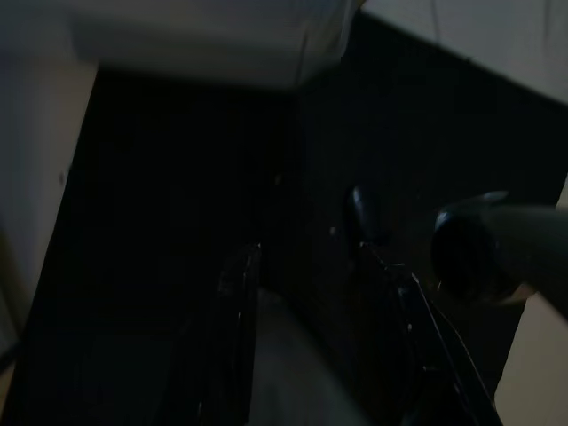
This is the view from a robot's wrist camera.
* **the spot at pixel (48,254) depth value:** 55 cm
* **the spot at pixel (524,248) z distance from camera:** 28 cm
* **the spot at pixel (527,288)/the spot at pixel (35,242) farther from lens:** The spot at pixel (35,242)
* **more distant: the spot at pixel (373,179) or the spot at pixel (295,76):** The spot at pixel (373,179)
